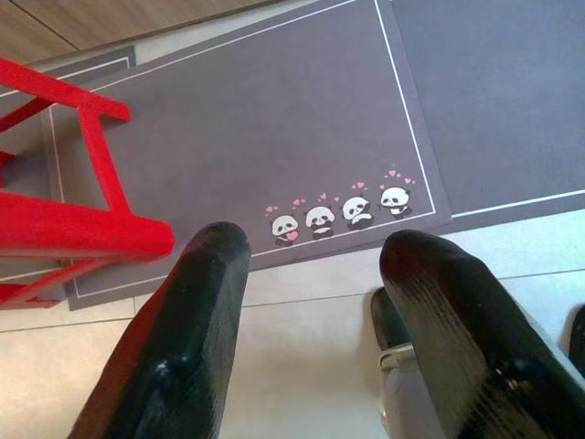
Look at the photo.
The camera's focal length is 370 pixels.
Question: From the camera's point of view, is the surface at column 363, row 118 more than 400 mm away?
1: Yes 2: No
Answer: 1

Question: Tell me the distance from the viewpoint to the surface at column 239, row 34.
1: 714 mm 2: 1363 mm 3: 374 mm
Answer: 1

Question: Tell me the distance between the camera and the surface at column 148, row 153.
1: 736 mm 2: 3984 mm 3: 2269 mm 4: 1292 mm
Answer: 1

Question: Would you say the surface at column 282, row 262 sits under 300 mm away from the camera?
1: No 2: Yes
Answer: 1

